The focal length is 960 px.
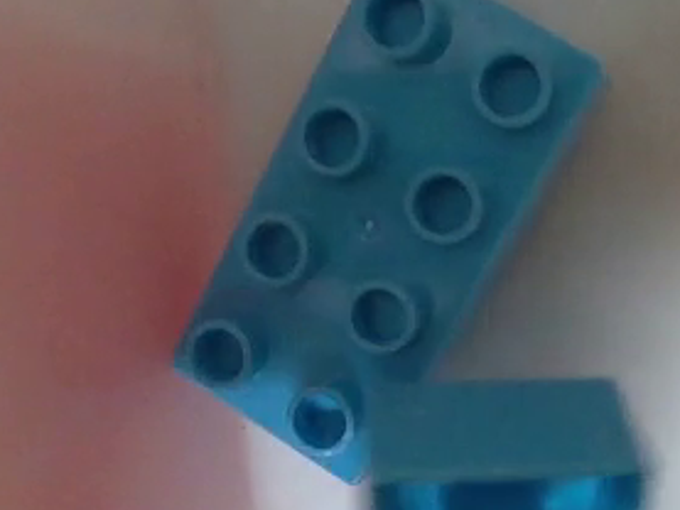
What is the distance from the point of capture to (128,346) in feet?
0.402

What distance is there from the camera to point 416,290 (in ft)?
0.414

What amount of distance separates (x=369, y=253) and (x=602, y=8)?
50 millimetres

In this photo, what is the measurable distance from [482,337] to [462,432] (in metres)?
0.041

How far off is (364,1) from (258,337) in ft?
0.151

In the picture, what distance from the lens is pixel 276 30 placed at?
150 mm

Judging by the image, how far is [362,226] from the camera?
12.8 cm

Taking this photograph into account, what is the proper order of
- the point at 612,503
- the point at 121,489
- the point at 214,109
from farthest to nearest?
1. the point at 214,109
2. the point at 121,489
3. the point at 612,503

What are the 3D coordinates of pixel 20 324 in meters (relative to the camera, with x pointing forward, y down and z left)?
(0.103, 0.007, 0.033)

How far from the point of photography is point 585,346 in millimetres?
141

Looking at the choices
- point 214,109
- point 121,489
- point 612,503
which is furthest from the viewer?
point 214,109

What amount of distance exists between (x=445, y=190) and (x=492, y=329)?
0.100 ft

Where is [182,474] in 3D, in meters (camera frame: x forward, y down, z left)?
(0.133, 0.030, 0.021)

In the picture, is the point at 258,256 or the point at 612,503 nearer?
the point at 612,503

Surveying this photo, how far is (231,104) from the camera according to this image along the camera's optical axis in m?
0.151

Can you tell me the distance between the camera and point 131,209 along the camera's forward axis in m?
0.126

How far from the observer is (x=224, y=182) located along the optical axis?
15.0 centimetres

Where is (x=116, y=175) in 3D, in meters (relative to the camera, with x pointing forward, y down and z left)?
(0.123, -0.009, 0.027)

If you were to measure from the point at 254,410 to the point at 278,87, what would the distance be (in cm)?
5.0

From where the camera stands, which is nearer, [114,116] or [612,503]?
[612,503]

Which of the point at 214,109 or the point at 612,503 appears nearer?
the point at 612,503

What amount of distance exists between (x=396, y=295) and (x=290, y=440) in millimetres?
25

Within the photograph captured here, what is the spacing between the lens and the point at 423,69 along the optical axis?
0.408 feet
